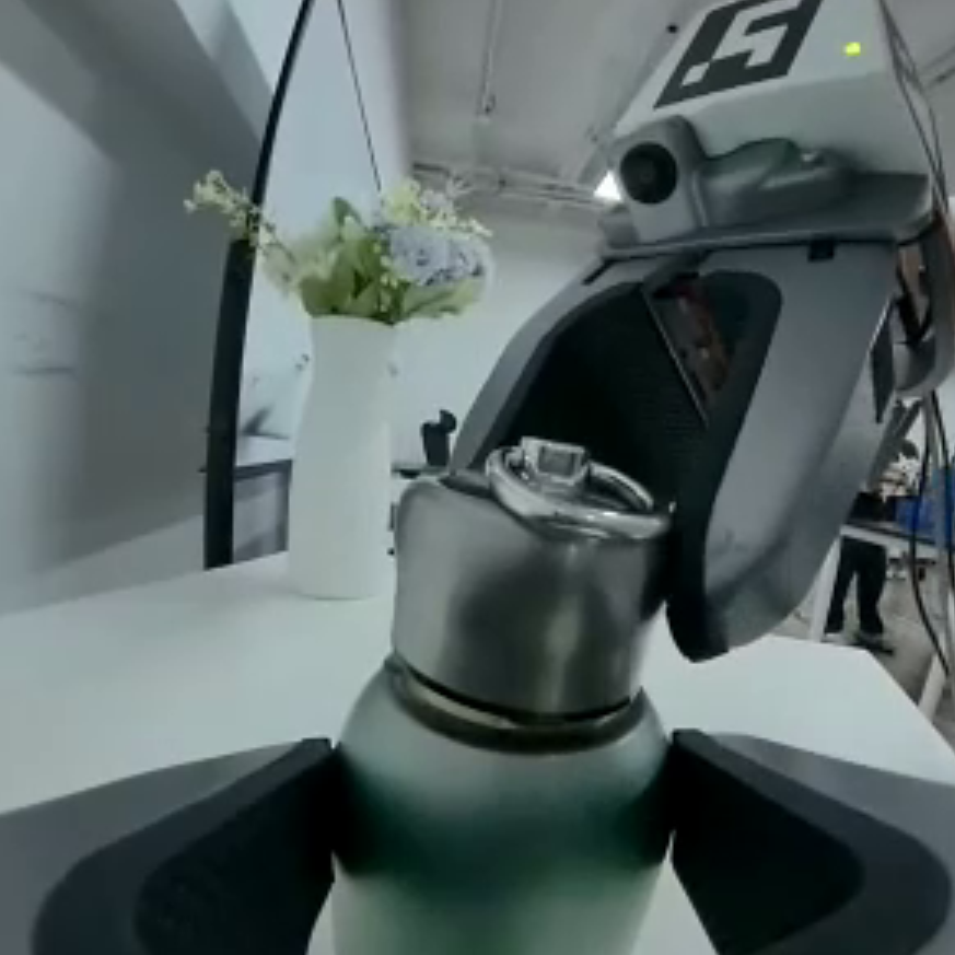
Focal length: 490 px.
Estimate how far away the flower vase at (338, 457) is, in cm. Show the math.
Real size ≈ 8.3 cm
Edges: (295, 455), (390, 461)
Size in pixels = sqrt((390 - 295)^2 + (461 - 455)^2) = 95 px
Distance from the camera = focal length * real size / size in pixels = 490 * 8.3 / 95 = 42.8 cm
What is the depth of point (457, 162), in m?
3.62
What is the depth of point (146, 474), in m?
0.91
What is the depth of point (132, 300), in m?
0.78
